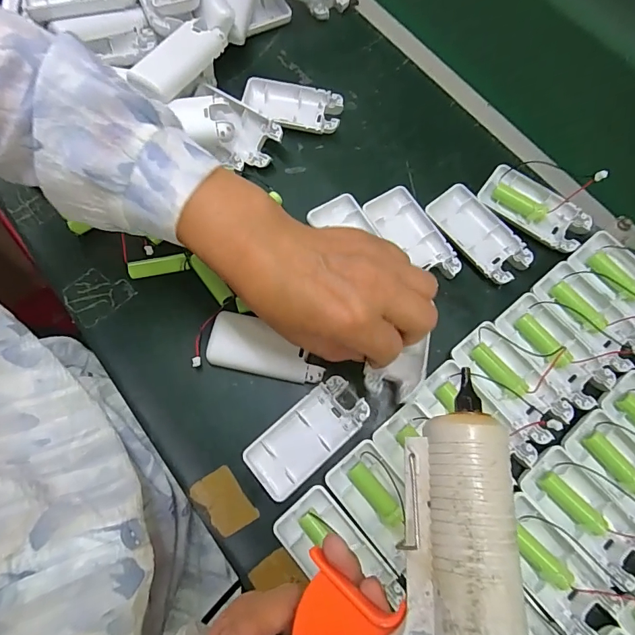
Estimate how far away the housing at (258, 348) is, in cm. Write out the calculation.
Opposite edges: (206, 345), (325, 370)
Actual size ≈ 9.7 cm
Size in pixels = sqrt((325 - 206)^2 + (370 - 345)^2) = 122 px
Focal length ≈ 420 px
Distance = focal length * actual size / size in pixels = 420 * 9.7 / 122 = 33.4 cm
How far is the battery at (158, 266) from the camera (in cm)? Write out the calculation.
Opposite edges: (127, 271), (187, 261)
Actual size ≈ 5.2 cm
Size in pixels = sqrt((187 - 127)^2 + (271 - 261)^2) = 61 px
Distance = focal length * actual size / size in pixels = 420 * 5.2 / 61 = 35.8 cm
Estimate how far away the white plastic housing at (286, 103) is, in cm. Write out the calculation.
Opposite edges: (243, 94), (340, 113)
Actual size ≈ 9.7 cm
Size in pixels = sqrt((340 - 243)^2 + (113 - 94)^2) = 99 px
Distance = focal length * actual size / size in pixels = 420 * 9.7 / 99 = 41.2 cm
